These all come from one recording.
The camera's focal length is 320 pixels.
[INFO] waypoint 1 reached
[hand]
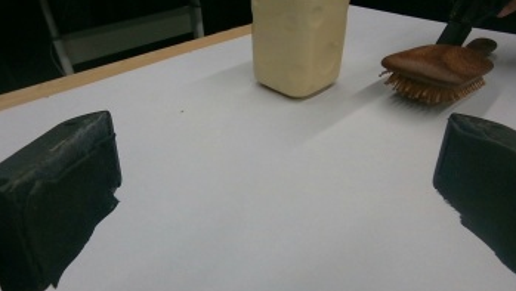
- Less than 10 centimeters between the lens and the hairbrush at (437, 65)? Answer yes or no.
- No.
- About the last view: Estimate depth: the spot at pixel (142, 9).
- 184.5 centimeters.
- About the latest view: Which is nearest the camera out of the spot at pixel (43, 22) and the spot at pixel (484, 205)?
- The spot at pixel (484, 205).
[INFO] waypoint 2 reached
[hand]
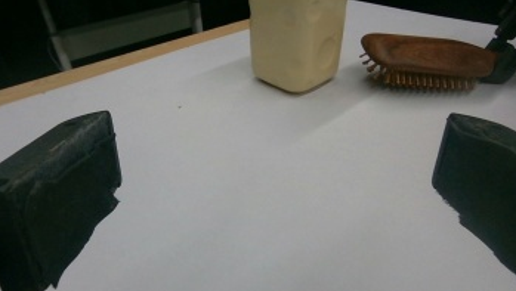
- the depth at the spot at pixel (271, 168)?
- 25.3 centimeters.
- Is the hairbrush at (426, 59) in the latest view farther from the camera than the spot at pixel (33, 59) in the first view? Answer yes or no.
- No.
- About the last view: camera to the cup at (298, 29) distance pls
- 29.7 centimeters.
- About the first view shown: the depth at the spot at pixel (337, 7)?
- 31.0 centimeters.
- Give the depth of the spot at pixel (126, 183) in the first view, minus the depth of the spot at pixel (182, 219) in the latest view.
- 3.2 centimeters.
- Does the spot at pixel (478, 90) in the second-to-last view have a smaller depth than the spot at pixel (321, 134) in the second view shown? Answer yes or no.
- No.
